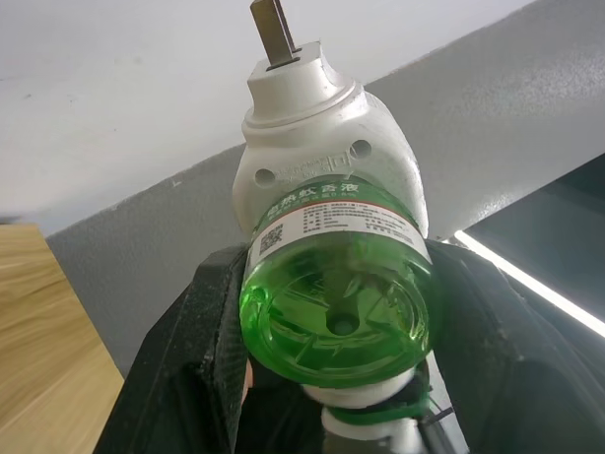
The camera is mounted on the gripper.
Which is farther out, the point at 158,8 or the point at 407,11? The point at 407,11
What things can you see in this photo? A green bottle with a printed label, a white plug-in device, black gripper fingers, a wooden surface and a bright strip of light.
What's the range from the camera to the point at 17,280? 43.1 centimeters
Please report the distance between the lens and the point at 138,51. 27.7 centimeters
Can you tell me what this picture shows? A black gripper is holding a see-through green bottle fitted to a white device with metal plug prongs, with a wooden surface off to the left.
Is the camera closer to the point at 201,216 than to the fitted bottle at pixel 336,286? No
